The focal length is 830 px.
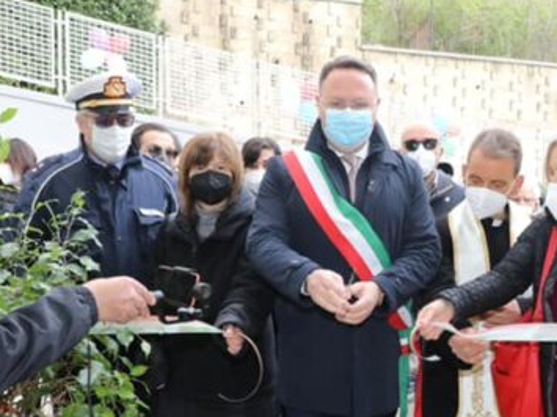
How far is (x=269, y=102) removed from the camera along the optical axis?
53.8 feet

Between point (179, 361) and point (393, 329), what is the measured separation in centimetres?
94

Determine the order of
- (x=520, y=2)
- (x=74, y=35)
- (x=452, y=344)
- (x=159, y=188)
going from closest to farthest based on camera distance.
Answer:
(x=452, y=344), (x=159, y=188), (x=74, y=35), (x=520, y=2)

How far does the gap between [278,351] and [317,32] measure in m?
19.0

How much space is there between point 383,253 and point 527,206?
902mm

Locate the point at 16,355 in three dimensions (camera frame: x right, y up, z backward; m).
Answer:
(-0.56, -0.32, -1.86)

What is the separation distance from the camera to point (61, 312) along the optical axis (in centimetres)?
200

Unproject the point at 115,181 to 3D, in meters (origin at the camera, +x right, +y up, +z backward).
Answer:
(-0.72, 0.12, -3.80)

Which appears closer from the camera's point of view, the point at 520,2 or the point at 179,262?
the point at 179,262

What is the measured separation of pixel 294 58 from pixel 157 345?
60.6 feet

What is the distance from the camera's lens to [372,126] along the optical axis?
125 inches

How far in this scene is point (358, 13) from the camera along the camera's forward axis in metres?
21.7

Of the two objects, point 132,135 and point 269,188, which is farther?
point 132,135

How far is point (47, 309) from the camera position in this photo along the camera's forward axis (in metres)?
1.98

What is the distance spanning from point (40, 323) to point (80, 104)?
2055mm

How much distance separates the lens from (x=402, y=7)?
126 ft

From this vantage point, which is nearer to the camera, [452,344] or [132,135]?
[452,344]

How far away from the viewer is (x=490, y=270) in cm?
327

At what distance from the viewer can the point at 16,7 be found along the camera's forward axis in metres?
13.4

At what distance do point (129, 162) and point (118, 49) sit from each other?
10872 mm

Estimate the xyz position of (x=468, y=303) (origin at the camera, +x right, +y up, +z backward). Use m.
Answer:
(0.71, -0.35, -3.04)

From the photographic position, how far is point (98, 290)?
2.14 metres

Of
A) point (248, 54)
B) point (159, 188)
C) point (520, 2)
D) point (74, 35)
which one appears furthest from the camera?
point (520, 2)
